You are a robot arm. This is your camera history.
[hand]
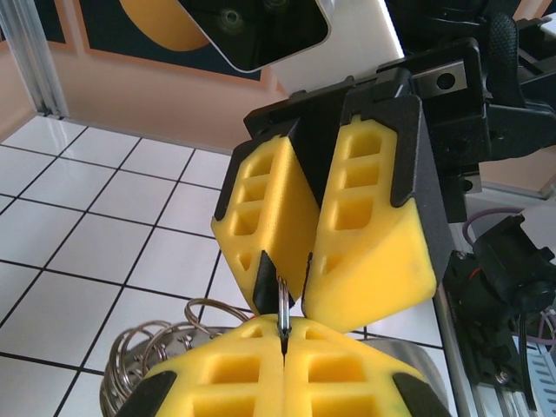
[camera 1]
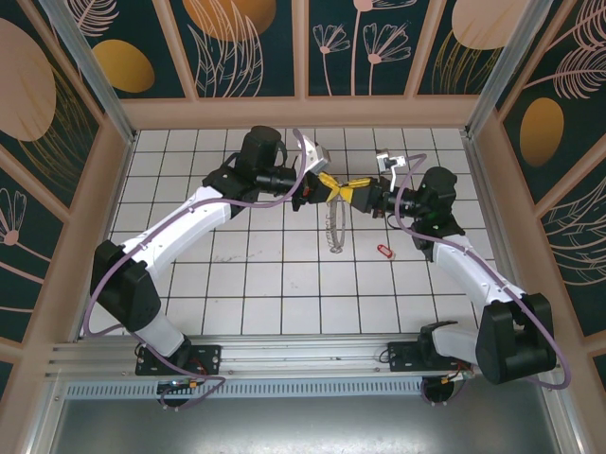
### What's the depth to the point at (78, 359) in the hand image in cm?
Roughly 35.0 centimetres.

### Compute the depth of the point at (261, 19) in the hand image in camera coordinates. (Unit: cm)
Roughly 12.1 centimetres.

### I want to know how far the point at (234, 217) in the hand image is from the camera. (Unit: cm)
Roughly 11.6 centimetres.

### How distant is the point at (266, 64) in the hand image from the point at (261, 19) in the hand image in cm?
Roughly 1.7 centimetres.

